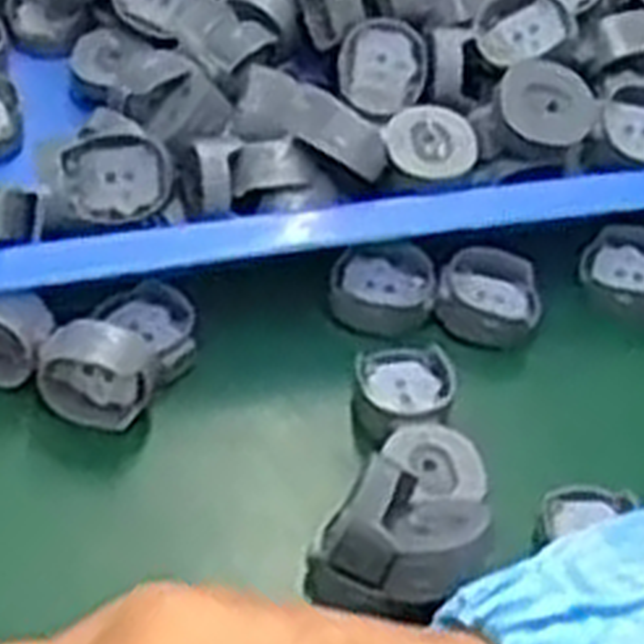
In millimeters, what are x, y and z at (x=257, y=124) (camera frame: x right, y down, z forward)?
(-18, -56, 446)

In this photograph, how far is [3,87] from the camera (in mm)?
479

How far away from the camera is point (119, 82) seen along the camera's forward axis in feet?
1.576

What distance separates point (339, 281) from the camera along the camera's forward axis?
44.6 centimetres

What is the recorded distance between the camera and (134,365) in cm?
40.3

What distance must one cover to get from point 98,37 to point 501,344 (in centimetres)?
16.1

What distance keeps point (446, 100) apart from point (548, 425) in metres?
0.097

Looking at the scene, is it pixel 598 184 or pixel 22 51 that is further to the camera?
pixel 22 51

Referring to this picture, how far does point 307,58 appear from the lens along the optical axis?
0.491 meters

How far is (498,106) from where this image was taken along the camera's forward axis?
45.1 cm

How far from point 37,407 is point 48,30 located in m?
0.144

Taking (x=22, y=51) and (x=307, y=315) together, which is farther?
(x=22, y=51)

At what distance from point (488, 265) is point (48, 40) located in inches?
6.34

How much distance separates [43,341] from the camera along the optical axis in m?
0.409

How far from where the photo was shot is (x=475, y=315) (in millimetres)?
441

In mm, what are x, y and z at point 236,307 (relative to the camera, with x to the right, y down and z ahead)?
(-23, -4, 439)

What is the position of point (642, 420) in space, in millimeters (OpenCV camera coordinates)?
(88, 27, 442)

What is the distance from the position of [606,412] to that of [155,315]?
0.126 m

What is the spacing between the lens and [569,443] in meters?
0.433

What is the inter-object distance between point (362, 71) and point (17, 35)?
0.387 feet
